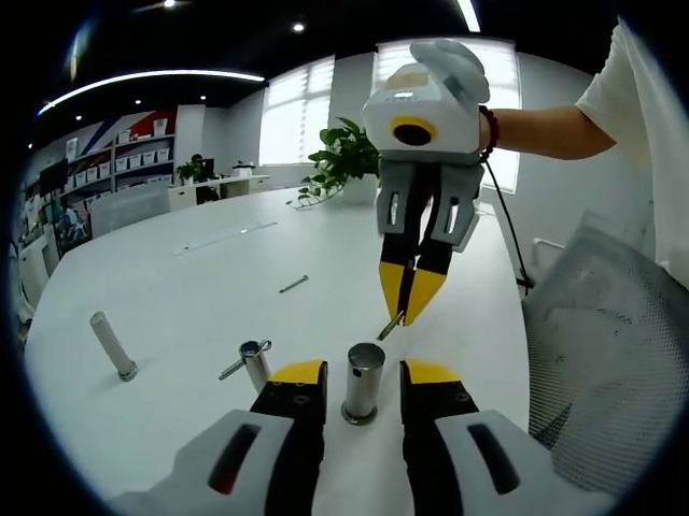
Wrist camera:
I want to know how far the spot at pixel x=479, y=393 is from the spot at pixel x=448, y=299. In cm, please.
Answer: 15.4 centimeters
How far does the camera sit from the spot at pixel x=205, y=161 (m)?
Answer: 2.659 meters
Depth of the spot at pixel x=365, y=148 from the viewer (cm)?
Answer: 77.6 centimeters
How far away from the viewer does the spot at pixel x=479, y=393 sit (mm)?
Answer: 149 millimeters
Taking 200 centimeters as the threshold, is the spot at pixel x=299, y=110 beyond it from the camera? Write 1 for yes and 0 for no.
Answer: 1
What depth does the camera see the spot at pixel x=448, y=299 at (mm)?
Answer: 289 millimeters
